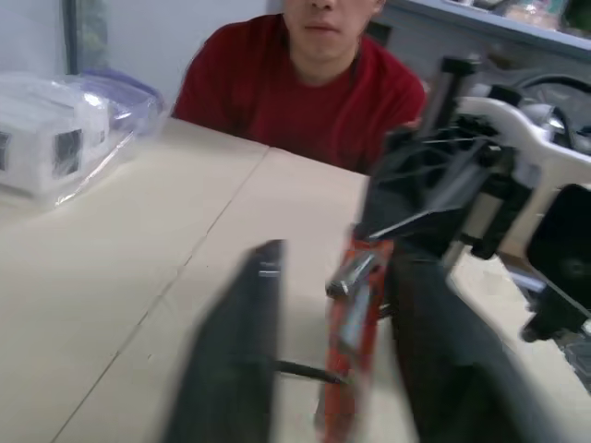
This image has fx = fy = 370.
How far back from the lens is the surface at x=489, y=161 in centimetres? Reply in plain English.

Its depth is about 12.6cm.

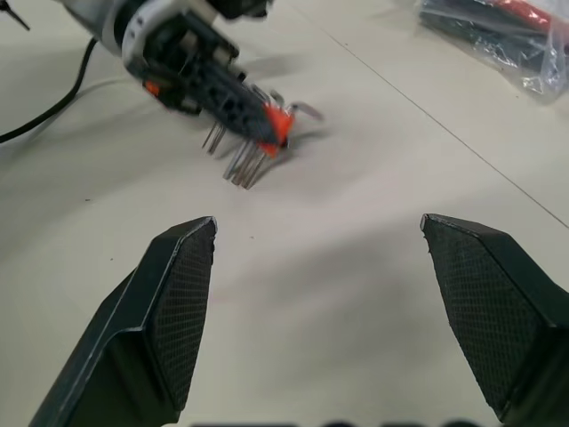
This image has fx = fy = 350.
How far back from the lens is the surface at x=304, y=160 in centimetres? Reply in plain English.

Its depth is about 26.0cm.

